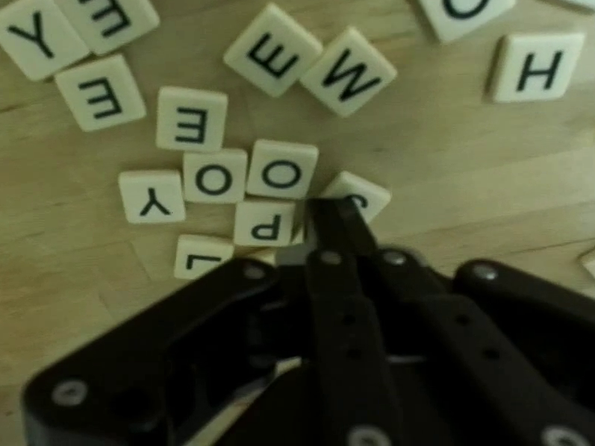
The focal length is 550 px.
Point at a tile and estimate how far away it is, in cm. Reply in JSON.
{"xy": [30, 27], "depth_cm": 13.1}
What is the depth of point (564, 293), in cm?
11.2
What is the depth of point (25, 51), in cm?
13.5
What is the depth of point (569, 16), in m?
0.14
